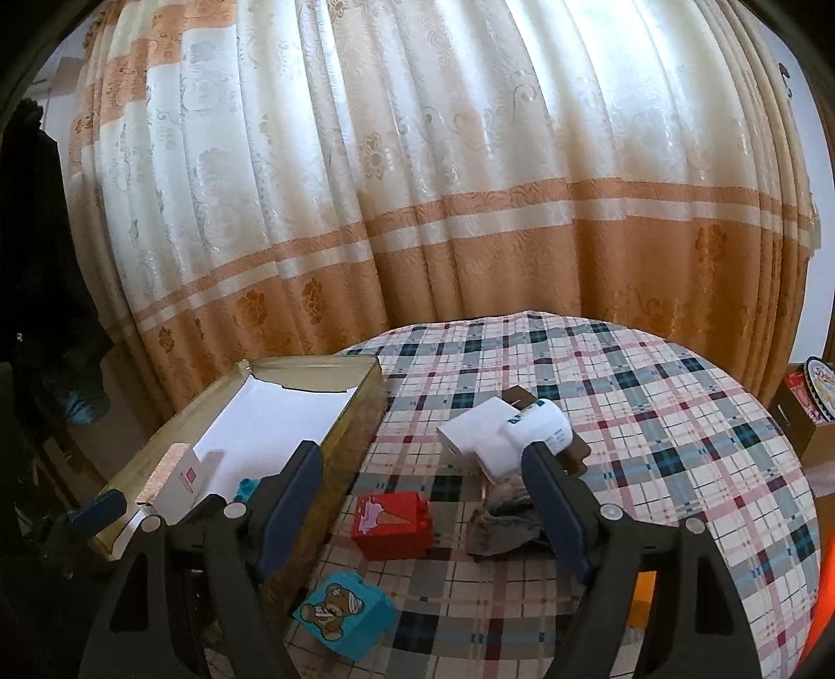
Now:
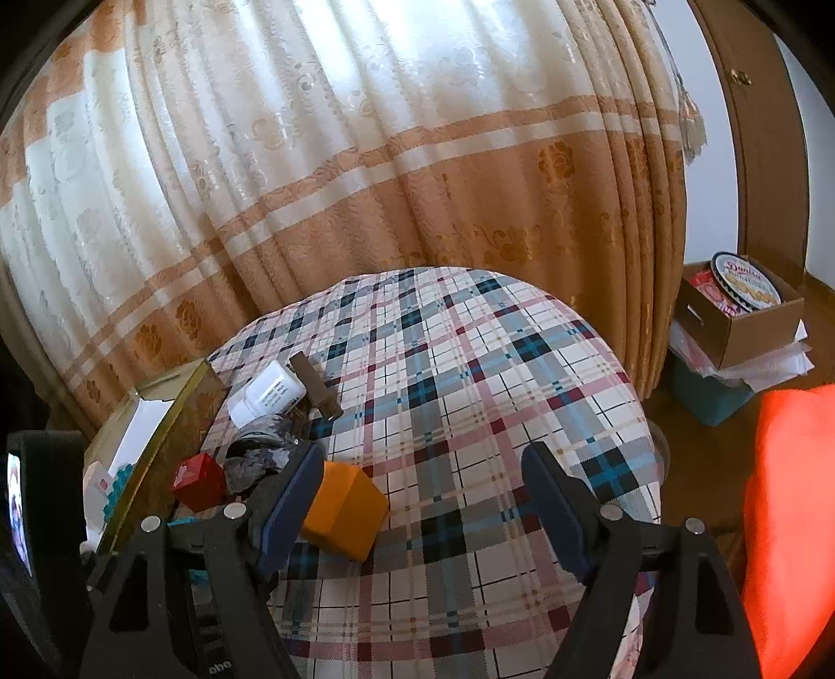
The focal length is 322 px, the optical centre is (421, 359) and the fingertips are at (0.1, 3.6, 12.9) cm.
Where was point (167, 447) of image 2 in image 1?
[331, 465]
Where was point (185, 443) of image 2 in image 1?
[347, 461]
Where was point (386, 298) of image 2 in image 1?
[588, 348]
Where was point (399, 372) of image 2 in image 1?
[637, 435]
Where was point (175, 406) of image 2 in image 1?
[347, 411]
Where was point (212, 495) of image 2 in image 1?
[419, 549]
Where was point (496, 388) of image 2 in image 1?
[731, 469]
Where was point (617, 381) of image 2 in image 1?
[801, 475]
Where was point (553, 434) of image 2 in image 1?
[774, 512]
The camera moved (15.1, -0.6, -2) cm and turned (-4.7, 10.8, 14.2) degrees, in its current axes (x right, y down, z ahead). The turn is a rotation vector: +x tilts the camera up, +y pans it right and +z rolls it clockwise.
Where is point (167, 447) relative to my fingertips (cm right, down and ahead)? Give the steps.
Match in image 1: (331, 465)
Lens distortion: too large to triangulate
Depth ≈ 21.8 cm
Right of the camera ≈ -23.3 cm
Down from the camera ≈ 8.1 cm
Offset = (right, down, depth) − fingertips = (-23.3, 8.1, 21.8) − (0.1, 3.6, 12.9) = (-23.4, 4.5, 8.9) cm
Between the fingers? no
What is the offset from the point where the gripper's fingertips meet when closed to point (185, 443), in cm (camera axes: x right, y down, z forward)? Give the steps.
Match in image 1: (347, 461)
Lens distortion: too large to triangulate
Depth ≈ 24.5 cm
Right of the camera ≈ -23.1 cm
Down from the camera ≈ 8.2 cm
Offset = (right, down, depth) − fingertips = (-23.1, 8.2, 24.5) − (0.1, 3.6, 12.9) = (-23.2, 4.6, 11.6) cm
Between the fingers? no
